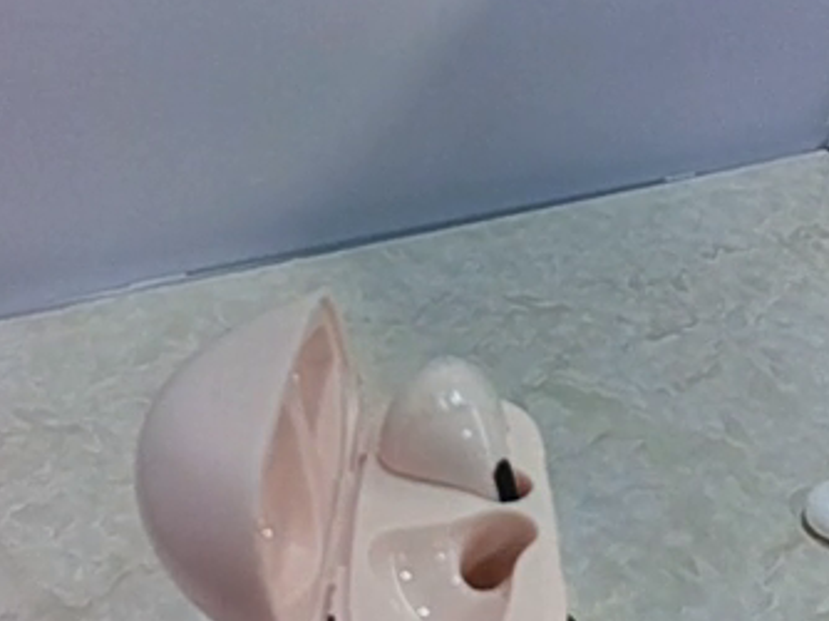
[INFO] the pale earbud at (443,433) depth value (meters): 0.085
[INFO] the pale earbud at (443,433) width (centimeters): 1.3
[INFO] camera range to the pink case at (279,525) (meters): 0.069
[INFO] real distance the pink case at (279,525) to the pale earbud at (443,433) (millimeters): 22
